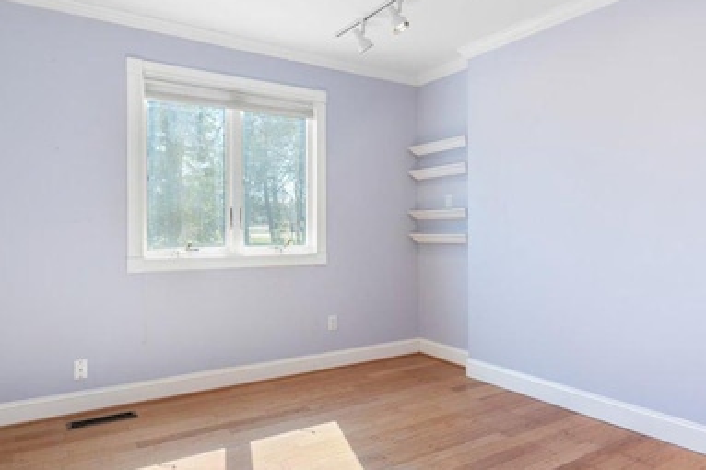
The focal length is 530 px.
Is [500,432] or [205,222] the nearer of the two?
[500,432]

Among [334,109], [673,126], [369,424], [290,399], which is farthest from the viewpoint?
[334,109]

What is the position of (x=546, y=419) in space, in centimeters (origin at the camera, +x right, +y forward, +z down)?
(119, 310, 113)

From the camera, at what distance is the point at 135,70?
383cm

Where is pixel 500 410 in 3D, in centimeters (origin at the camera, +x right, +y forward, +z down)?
(96, 331, 113)

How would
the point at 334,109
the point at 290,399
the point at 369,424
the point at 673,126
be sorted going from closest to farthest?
the point at 673,126 < the point at 369,424 < the point at 290,399 < the point at 334,109

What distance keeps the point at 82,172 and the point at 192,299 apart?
110 centimetres

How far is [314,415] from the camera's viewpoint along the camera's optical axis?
3435 mm

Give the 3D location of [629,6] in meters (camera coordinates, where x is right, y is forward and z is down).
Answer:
(1.61, 2.80, -1.34)

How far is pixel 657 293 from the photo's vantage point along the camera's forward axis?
2.69 meters

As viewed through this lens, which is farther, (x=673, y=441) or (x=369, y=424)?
(x=369, y=424)

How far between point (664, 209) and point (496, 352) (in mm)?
1701

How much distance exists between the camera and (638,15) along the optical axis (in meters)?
2.75

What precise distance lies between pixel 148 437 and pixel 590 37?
3.52 meters

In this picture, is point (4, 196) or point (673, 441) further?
point (4, 196)

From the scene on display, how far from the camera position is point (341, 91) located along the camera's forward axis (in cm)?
459

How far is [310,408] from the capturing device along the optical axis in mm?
3577

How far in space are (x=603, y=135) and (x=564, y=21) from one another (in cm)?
84

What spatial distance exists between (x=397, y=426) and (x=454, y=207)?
6.57 feet

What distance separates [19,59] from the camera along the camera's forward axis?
3.54 metres

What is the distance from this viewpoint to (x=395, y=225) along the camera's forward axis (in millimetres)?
4861

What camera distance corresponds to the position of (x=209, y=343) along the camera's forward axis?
4.10m

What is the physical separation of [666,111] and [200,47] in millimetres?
3208
